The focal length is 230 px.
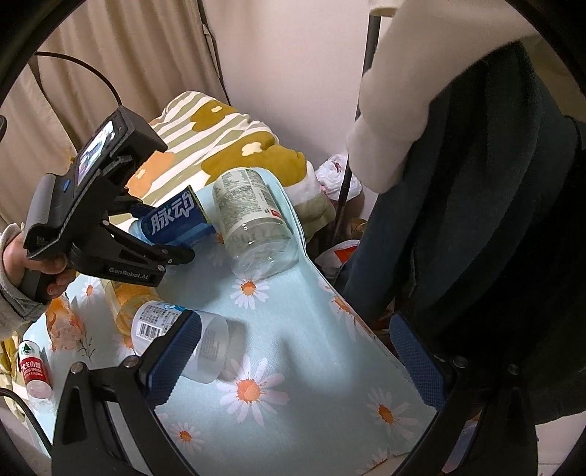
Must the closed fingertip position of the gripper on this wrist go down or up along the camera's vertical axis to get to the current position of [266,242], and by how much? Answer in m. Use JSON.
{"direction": "up", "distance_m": 0.043}

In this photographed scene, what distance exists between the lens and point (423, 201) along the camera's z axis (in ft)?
0.405

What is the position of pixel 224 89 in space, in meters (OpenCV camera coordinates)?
(-0.426, -0.987, 1.080)

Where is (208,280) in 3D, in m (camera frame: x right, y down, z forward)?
(-0.093, 0.034, 0.232)

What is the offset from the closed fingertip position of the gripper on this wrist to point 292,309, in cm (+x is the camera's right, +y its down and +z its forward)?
(-0.3, 2.0, 7.9)

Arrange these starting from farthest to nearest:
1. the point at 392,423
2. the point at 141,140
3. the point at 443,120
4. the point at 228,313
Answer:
the point at 228,313 → the point at 392,423 → the point at 141,140 → the point at 443,120

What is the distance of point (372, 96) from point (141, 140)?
13.1 cm

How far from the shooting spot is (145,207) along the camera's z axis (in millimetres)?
211

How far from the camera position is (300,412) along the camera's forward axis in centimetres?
15.8

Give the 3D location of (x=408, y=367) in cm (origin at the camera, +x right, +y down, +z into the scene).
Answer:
(5.4, 5.5, 8.5)

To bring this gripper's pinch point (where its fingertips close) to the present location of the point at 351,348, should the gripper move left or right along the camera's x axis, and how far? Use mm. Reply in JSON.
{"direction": "right", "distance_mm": 43}

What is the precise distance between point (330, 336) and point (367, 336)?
0.177 feet

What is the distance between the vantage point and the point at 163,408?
6.26 inches

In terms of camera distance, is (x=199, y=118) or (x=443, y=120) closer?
(x=443, y=120)

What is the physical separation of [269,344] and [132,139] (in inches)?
7.67

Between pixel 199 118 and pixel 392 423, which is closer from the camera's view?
pixel 392 423

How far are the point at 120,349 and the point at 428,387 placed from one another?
0.981 ft

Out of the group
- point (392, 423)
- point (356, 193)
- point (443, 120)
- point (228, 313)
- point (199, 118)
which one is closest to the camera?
point (443, 120)

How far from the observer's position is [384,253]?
0.612 ft

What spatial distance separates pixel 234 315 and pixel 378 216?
16.1 cm

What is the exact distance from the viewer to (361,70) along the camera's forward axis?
15.56 inches

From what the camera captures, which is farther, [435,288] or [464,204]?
[435,288]

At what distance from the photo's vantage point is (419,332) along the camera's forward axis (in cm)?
8.4

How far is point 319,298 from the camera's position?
0.617 feet

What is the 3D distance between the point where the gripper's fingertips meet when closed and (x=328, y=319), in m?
0.065

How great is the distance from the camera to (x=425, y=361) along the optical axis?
70 millimetres

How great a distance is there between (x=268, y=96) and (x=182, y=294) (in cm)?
89.5
